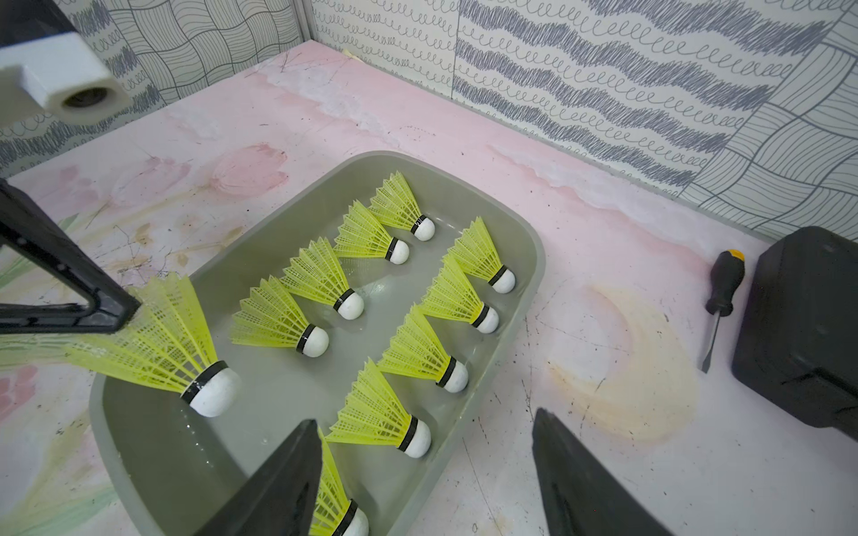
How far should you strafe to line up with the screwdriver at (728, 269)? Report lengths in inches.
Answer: 13.4 inches to the right
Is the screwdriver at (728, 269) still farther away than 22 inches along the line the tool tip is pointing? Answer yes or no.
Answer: no
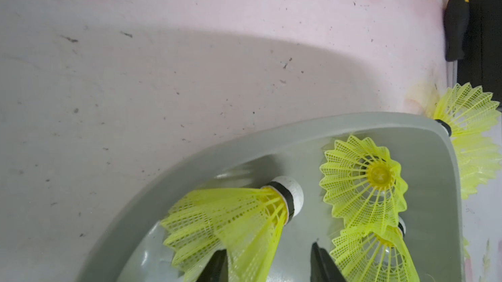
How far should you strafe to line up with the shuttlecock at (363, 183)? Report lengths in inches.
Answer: 2.8 inches to the right
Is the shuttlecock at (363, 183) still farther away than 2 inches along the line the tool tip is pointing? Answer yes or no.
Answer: yes
